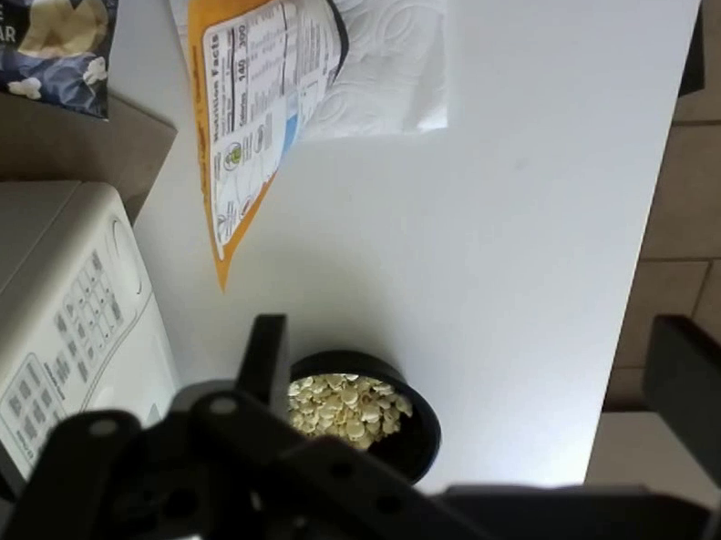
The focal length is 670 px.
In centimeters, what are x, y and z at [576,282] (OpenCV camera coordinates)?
(17.9, 1.1, 56.2)

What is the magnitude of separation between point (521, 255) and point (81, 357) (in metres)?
0.340

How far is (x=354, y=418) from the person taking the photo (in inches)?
24.42

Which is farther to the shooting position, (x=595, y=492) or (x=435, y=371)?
(x=435, y=371)

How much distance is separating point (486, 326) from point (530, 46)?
241mm

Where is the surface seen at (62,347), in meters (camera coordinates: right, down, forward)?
(-0.176, 0.046, 0.390)

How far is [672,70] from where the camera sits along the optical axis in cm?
46.2

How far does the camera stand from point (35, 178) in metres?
0.501

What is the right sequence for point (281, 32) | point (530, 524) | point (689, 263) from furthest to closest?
point (689, 263)
point (281, 32)
point (530, 524)

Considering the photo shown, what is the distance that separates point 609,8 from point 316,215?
24.9 cm

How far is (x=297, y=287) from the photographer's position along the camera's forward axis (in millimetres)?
566

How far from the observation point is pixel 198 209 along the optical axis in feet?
1.716

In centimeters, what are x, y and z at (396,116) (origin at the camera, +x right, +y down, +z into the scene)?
(2.5, -10.9, 47.5)

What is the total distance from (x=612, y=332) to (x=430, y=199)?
0.691ft

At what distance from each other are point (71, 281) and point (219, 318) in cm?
18.6

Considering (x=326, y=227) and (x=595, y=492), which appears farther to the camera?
(x=326, y=227)

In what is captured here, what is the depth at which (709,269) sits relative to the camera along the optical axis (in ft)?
4.645

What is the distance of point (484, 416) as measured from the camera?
65.0 cm

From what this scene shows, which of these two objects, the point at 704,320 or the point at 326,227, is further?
the point at 704,320

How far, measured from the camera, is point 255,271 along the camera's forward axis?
0.557 metres

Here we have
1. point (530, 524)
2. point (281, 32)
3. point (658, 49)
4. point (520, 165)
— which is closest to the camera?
point (530, 524)

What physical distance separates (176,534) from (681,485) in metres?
1.642

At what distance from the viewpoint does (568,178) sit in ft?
1.667
